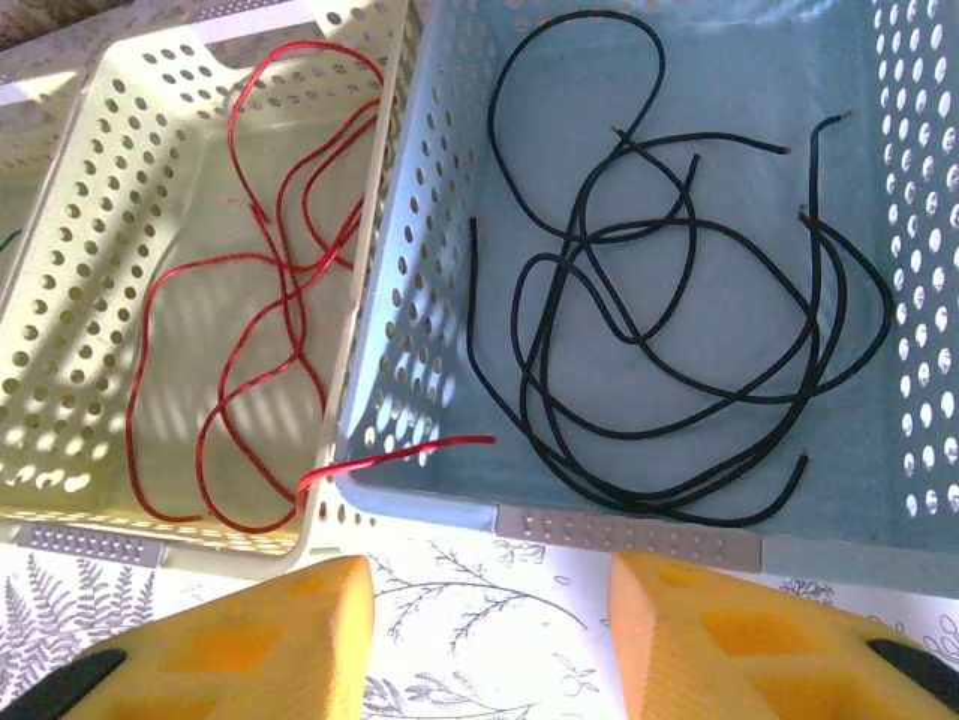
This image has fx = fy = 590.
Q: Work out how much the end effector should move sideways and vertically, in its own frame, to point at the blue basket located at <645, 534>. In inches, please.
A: It's 1.9 inches right and 2.0 inches down.
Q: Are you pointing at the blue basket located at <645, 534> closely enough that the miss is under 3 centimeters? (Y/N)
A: N.
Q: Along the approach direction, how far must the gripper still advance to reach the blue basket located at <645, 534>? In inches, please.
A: 2.6 inches more.
